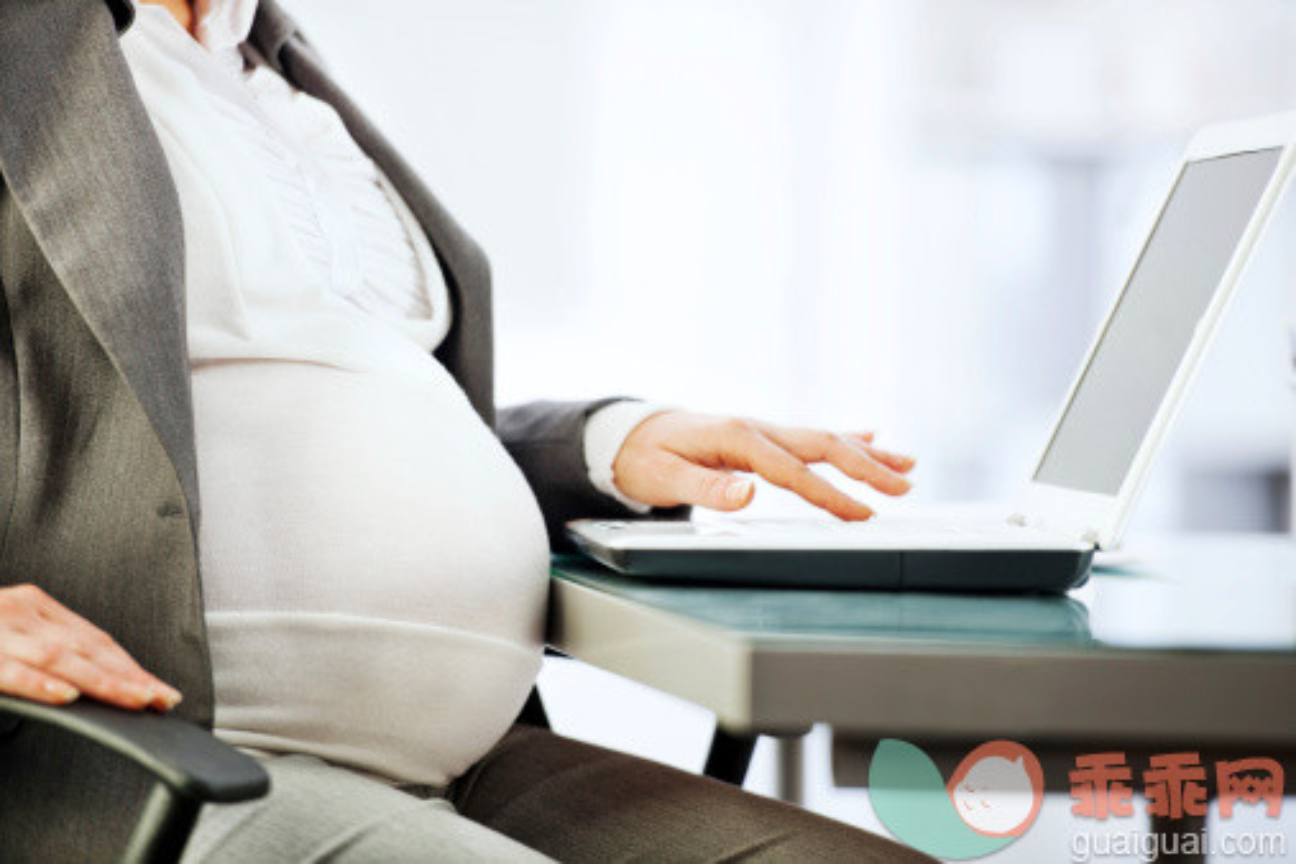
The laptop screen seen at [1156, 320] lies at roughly 117.6 cm from the camera.
